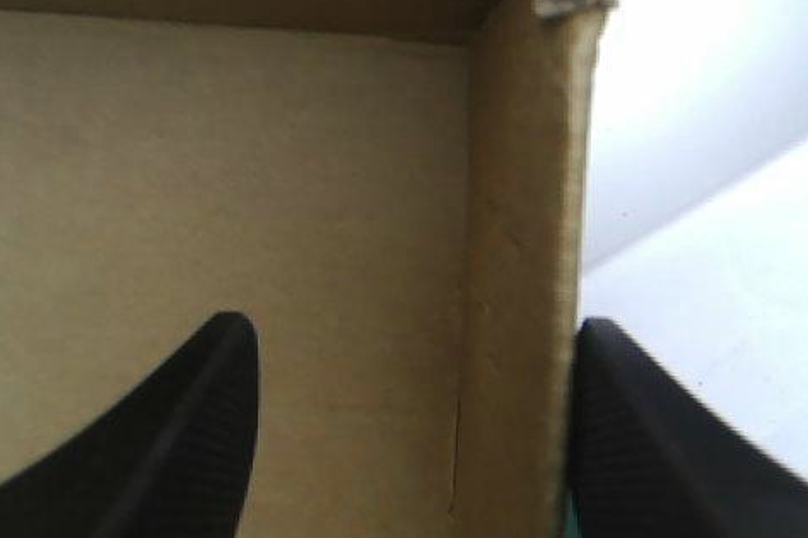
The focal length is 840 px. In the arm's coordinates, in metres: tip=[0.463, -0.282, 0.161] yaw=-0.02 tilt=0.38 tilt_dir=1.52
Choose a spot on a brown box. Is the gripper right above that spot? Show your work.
Brown box: at (176, 86)
Where the gripper would land: (403, 290)
Gap right in the image ≈ -0.056 m
Gap up in the image ≈ 0.049 m
Image right, in the arm's axes = (cos(yaw), sin(yaw)) = (cos(-0.02), sin(-0.02)) = (1.000, -0.020)
Image up, in the arm's axes = (-sin(yaw), cos(yaw)) = (0.020, 1.000)
Move = gap right · image right + gap up · image up = -0.056 · (1.000, -0.020) + 0.049 · (0.020, 1.000) = (-0.055, 0.050) m
Target = tip + move = (0.463, -0.282) + (-0.055, 0.050) = (0.408, -0.232) m
Distance to move = √((-0.055)² + 0.050²) = 0.074 m
Lined up (within 0.02 m)? 0.074 ≥ 0.02, so no
